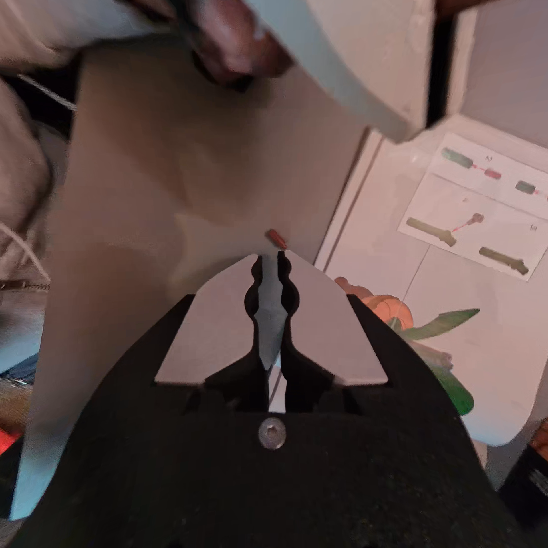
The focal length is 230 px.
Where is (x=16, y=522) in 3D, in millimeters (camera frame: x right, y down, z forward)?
(-240, 231, 214)

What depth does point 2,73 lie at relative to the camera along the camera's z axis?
6.59 inches

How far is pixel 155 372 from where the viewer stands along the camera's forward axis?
0.213 feet

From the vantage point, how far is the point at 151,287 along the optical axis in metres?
0.168

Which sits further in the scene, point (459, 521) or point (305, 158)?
point (305, 158)

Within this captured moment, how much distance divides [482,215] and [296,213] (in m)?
0.121

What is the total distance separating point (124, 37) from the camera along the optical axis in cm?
14.0

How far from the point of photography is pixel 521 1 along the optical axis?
0.424 feet

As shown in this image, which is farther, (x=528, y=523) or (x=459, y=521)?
(x=528, y=523)

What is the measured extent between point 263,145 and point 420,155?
100 mm

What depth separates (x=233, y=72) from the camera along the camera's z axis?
0.115 meters

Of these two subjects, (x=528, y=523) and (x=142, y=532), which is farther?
(x=528, y=523)

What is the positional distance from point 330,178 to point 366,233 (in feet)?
0.144

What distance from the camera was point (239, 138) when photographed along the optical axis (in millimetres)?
148

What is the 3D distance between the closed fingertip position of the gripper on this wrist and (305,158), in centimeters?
6.8

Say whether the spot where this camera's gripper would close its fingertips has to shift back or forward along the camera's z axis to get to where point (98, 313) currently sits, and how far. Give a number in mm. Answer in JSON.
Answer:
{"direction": "forward", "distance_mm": 30}

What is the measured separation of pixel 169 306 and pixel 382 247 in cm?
15.8

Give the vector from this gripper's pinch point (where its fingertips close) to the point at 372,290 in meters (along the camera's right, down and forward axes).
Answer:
(0.071, 0.022, 0.018)

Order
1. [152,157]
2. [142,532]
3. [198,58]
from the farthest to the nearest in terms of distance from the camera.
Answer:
[152,157] → [198,58] → [142,532]

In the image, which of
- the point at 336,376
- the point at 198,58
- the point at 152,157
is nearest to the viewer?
the point at 336,376

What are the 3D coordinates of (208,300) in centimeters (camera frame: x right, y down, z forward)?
(-2.6, 1.0, 9.0)

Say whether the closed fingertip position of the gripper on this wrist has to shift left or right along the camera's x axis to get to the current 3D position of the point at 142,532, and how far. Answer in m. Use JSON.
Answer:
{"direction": "left", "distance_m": 0.020}

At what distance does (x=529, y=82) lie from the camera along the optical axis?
0.446ft

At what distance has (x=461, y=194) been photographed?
0.486 feet

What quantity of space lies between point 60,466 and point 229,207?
0.138 m

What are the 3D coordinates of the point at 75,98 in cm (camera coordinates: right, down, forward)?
(-12.8, -11.3, 14.8)

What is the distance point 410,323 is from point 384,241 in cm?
6.2
